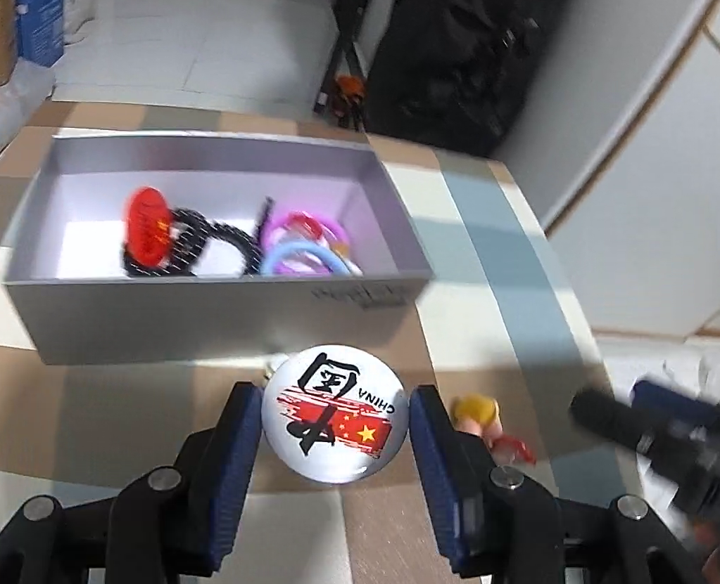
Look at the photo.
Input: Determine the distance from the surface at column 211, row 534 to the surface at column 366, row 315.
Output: 14.2 cm.
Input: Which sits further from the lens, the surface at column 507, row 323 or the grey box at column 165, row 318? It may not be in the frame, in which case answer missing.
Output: The surface at column 507, row 323.
